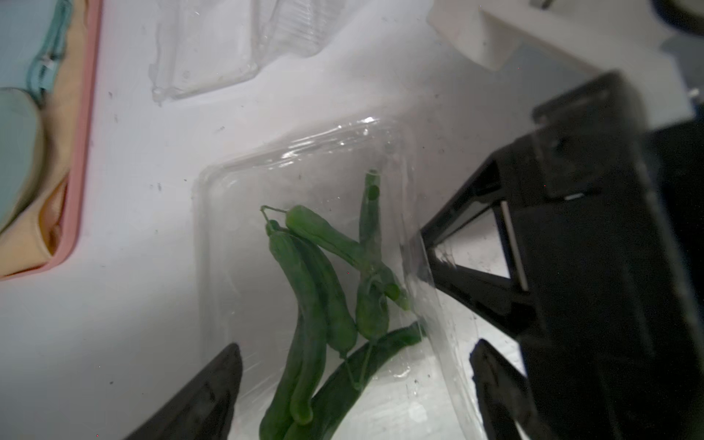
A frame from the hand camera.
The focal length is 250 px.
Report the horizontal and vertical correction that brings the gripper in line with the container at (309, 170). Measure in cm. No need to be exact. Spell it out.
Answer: Four centimetres to the left / two centimetres up.
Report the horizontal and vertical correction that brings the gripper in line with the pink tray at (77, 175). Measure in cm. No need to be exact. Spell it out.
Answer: Thirty-one centimetres to the left / zero centimetres up.
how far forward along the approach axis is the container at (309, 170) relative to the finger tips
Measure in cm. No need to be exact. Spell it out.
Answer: Sixteen centimetres.
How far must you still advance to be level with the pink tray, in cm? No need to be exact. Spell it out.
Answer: Twenty-one centimetres.
